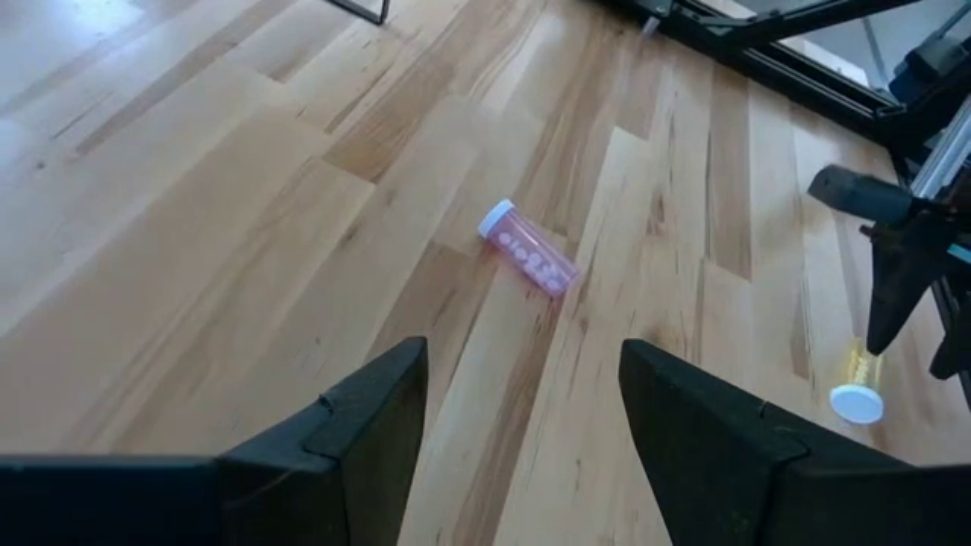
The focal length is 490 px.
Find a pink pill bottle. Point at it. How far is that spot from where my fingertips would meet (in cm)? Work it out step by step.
Where the fingertips would meet: pixel (534, 363), depth ≈ 11.0 cm
Pink pill bottle: pixel (507, 229), depth ≈ 29.3 cm
Forward = object depth - fingertip depth = 29.3 - 11.0 = 18.3 cm
Right of the fingertips ≈ 0.1 cm
Down from the fingertips ≈ -4.7 cm
Distance = √(forward² + right² + down²) = √(18.3² + 0.1² + (-4.7)²) = 18.9 cm
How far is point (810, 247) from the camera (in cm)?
40.2
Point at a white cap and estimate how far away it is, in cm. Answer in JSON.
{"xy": [854, 401], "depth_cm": 30.6}
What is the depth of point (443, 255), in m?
0.29
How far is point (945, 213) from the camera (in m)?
0.27
